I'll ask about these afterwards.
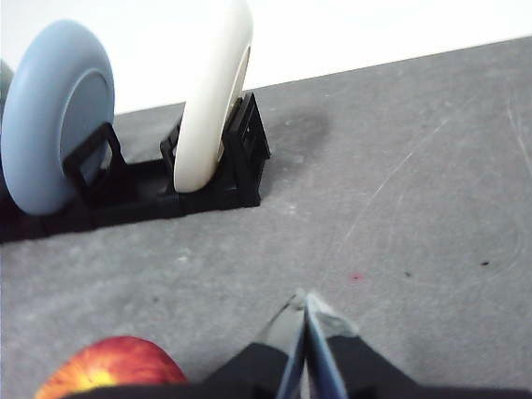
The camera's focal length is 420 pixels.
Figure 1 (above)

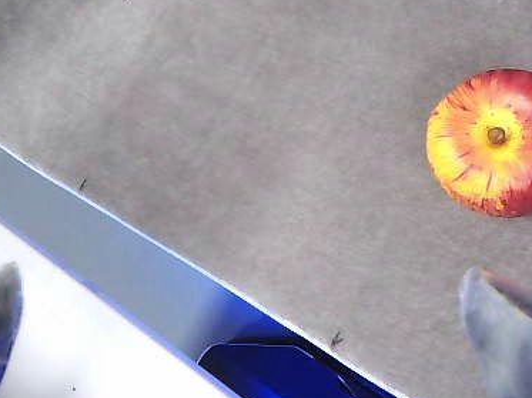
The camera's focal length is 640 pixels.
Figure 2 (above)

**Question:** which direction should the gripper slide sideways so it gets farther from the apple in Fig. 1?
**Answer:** Right.

